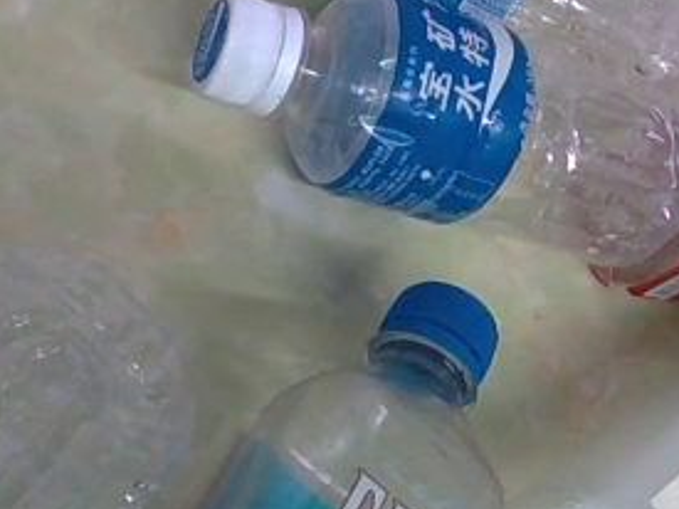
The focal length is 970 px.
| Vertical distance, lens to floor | 22.6 cm |
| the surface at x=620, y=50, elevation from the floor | 5.0 cm |
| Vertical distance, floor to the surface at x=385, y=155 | 4.3 cm |
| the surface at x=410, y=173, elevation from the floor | 4.0 cm |
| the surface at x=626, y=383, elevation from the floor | 0.0 cm |
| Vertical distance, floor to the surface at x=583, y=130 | 5.7 cm |
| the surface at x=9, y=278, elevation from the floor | 5.3 cm |
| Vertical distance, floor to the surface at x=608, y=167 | 5.3 cm |
